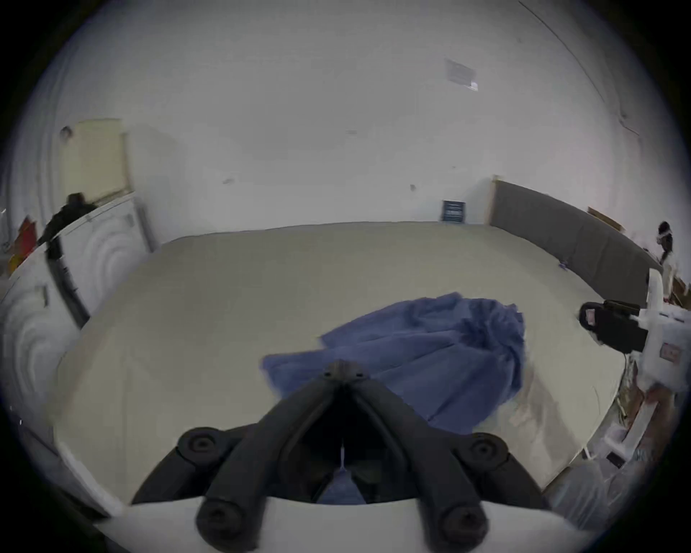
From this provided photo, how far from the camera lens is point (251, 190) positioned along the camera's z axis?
91.6 cm

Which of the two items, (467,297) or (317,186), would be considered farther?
(317,186)

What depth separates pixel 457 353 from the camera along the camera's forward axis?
0.260 meters

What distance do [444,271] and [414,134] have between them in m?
0.807

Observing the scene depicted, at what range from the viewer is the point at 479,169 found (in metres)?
1.012

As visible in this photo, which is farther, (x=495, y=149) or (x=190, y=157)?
(x=495, y=149)

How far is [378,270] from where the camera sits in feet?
1.923

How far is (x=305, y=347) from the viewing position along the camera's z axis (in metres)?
0.350

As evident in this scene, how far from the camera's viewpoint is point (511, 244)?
805 millimetres

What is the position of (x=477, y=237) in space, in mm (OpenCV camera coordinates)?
(654, -198, 876)

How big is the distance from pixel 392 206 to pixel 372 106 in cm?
56.5

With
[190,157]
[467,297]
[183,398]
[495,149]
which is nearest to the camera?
[183,398]

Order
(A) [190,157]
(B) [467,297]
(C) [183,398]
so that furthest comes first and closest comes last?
(A) [190,157]
(B) [467,297]
(C) [183,398]

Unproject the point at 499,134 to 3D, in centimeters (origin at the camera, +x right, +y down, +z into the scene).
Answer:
(103.0, -96.1, 88.6)

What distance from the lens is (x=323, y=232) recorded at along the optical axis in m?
0.892

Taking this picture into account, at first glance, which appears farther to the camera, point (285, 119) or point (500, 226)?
point (500, 226)

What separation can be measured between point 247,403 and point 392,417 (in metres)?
0.287

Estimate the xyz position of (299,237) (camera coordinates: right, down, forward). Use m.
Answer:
(-0.197, -0.167, 0.836)

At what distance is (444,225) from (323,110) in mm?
871

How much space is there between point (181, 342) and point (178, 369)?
0.242 ft

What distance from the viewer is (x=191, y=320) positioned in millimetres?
387

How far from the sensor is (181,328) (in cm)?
36.3

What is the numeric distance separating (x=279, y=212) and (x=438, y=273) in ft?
2.719
